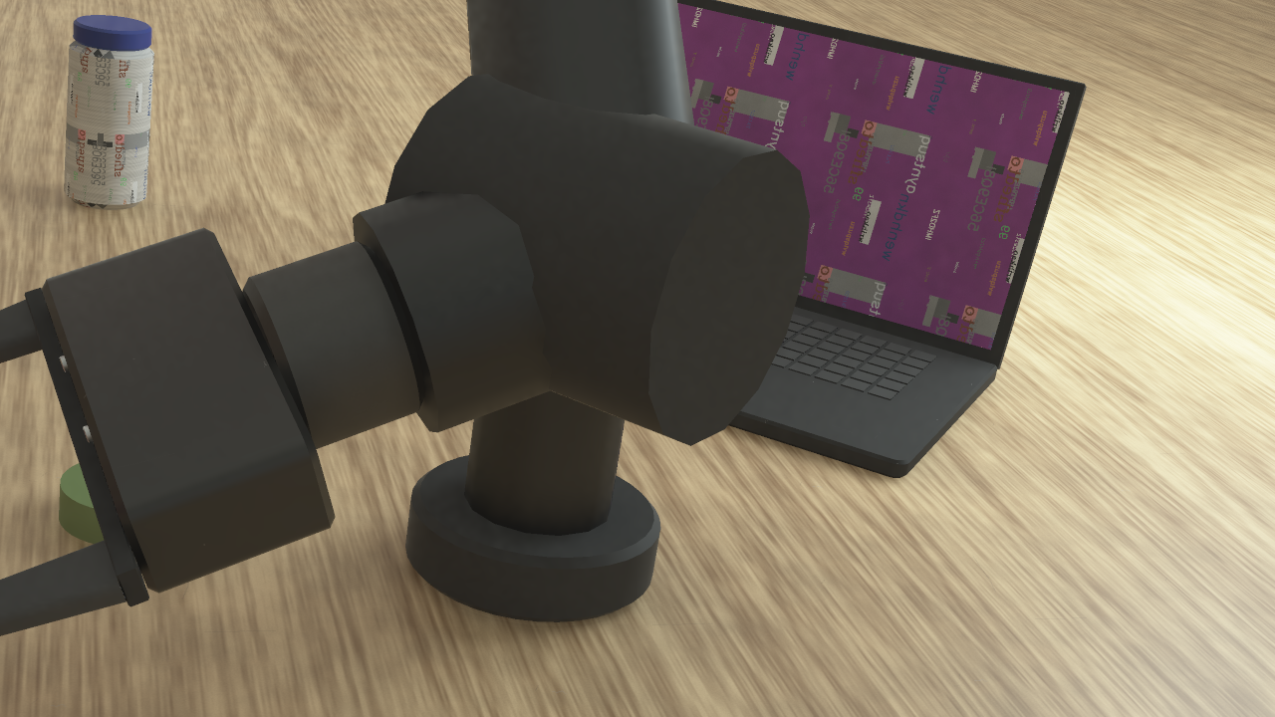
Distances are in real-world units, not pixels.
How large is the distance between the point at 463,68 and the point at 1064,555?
1.160 m

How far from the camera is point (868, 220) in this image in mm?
1297

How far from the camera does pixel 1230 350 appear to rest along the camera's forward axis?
141.7 cm

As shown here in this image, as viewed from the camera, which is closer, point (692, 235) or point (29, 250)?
point (692, 235)

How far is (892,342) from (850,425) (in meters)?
0.182

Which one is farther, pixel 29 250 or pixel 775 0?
pixel 775 0

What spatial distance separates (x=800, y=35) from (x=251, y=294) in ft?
2.841

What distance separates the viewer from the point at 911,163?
50.77 inches

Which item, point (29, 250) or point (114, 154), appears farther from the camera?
point (114, 154)

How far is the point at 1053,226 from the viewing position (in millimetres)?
1708

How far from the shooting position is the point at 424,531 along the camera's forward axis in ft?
2.780

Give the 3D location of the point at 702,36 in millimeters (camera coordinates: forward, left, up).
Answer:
(1355, -50, 249)

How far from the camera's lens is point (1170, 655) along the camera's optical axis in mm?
904

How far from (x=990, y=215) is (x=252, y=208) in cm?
56.8

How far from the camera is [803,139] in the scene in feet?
4.331

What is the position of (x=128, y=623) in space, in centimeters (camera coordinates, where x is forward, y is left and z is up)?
(78.1, 22.7, -11.8)

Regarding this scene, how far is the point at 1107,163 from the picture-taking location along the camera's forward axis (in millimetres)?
2021
